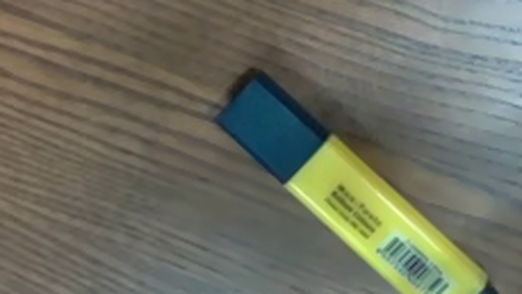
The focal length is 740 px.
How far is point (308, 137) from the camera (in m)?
0.250
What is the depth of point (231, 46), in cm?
26.6
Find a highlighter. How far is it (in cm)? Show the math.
Position in the image: (434, 274)
Opposite edges: (333, 230), (381, 178)
Apparent size = sqrt((381 - 333)^2 + (230 - 178)^2) = 71 px
Actual size ≈ 2.4 cm
Distance from the camera = focal length * actual size / apparent size = 740 * 2.4 / 71 = 25.0 cm
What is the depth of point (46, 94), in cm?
27.4
